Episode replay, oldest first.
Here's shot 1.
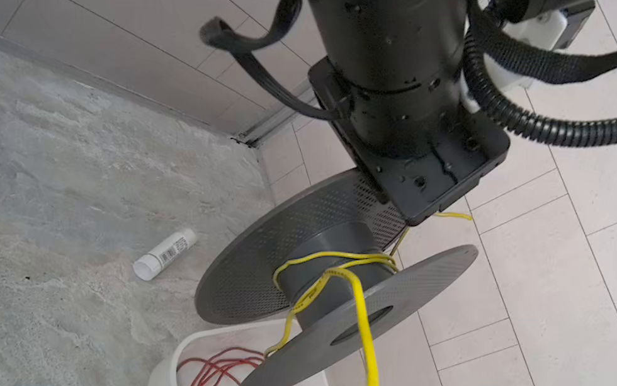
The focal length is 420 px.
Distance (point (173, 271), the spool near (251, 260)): 32.7 cm.
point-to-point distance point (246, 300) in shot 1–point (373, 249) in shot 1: 9.7 cm.
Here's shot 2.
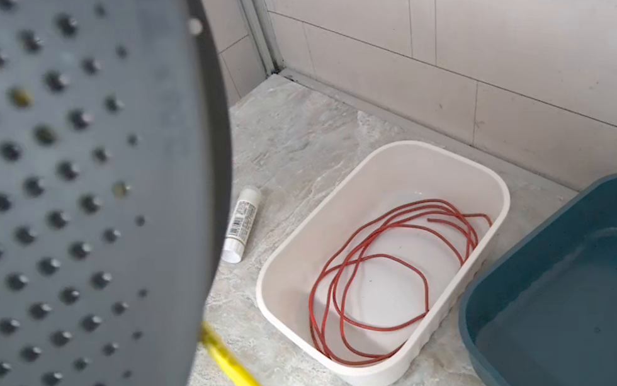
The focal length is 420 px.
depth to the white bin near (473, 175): 42.9 cm.
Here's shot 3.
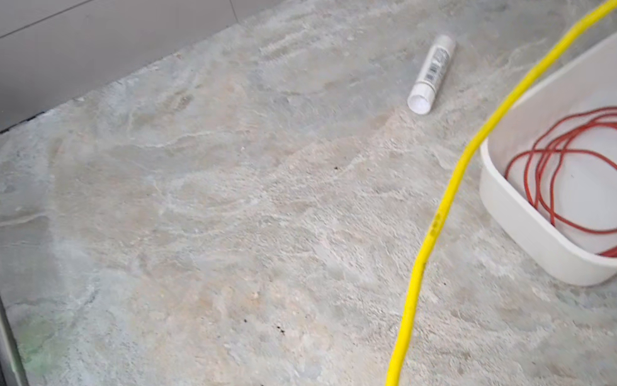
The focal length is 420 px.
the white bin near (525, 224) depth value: 31.7 cm.
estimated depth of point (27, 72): 57.4 cm.
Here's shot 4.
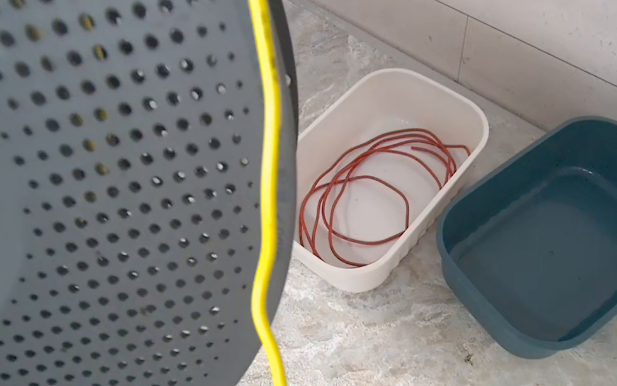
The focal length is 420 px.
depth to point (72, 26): 8.4 cm.
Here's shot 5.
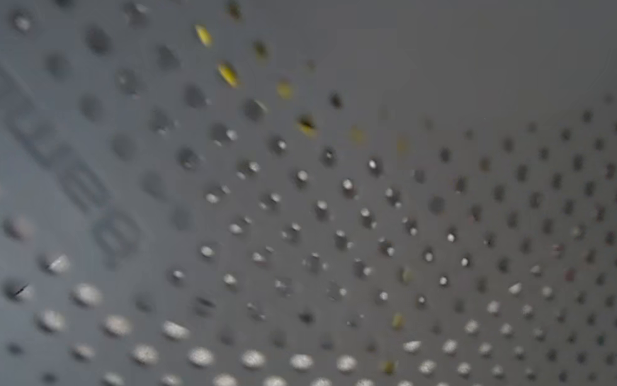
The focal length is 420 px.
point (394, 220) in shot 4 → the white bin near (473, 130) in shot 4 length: 12.8 cm.
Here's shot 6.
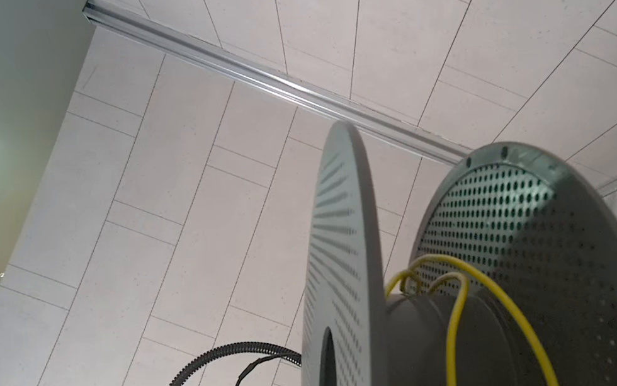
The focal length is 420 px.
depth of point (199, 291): 77.9 cm.
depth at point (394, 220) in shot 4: 46.5 cm.
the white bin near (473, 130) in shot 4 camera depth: 46.3 cm.
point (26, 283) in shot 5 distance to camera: 4.9 cm.
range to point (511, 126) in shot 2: 50.2 cm.
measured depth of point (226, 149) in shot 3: 47.1 cm.
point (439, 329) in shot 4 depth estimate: 38.7 cm.
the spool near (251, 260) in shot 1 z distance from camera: 27.5 cm.
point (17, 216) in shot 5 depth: 4.9 cm.
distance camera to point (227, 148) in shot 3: 47.2 cm.
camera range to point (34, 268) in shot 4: 9.8 cm.
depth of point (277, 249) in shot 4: 9.4 cm.
